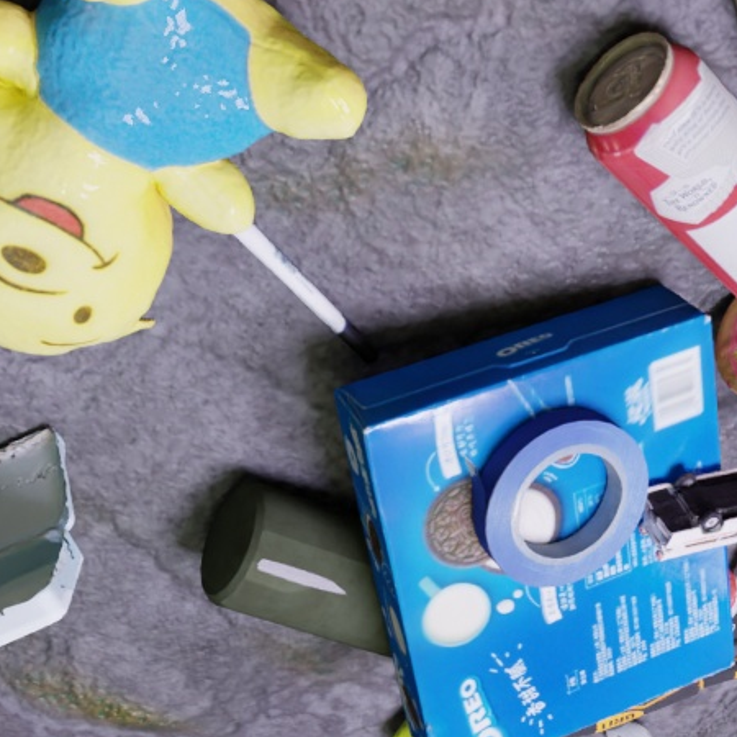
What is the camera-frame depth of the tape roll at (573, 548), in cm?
76.8
